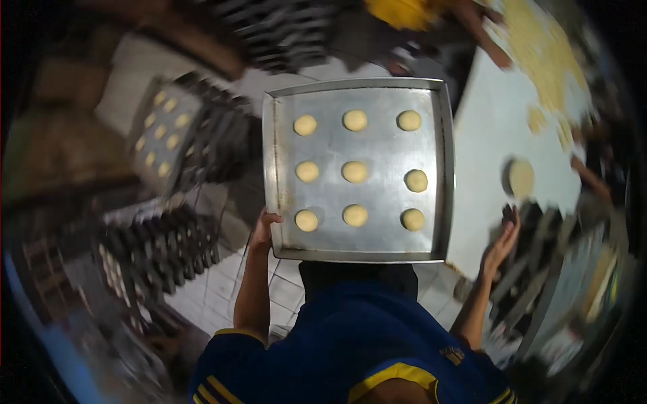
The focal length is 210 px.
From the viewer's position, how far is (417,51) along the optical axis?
3.442 feet

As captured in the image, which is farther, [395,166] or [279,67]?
[279,67]

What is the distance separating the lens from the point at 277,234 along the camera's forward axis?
563 millimetres

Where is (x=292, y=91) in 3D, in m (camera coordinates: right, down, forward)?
(-0.081, -0.299, 0.490)

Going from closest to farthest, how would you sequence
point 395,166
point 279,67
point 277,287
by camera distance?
1. point 395,166
2. point 279,67
3. point 277,287

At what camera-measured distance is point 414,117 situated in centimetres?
45.6

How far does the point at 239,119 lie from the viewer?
3.352 ft

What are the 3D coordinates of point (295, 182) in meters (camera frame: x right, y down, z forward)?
(-0.073, -0.060, 0.541)

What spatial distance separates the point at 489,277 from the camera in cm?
35.2

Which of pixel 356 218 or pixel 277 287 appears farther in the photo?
pixel 277 287

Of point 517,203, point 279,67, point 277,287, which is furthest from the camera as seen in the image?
point 277,287

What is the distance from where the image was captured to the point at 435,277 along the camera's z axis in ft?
4.777

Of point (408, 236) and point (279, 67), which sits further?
point (279, 67)

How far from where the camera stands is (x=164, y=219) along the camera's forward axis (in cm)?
121.4

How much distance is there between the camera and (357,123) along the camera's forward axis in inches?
18.84

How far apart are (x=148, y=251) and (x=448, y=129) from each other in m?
1.480

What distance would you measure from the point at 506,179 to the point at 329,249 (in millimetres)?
685

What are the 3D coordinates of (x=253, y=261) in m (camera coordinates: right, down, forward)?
(-0.168, 0.137, 0.477)

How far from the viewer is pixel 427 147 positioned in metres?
0.466

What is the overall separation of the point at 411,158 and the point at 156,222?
152.2cm

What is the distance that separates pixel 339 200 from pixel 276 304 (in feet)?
4.959

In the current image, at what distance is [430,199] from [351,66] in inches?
46.62

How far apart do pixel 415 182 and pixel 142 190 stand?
128.3 centimetres
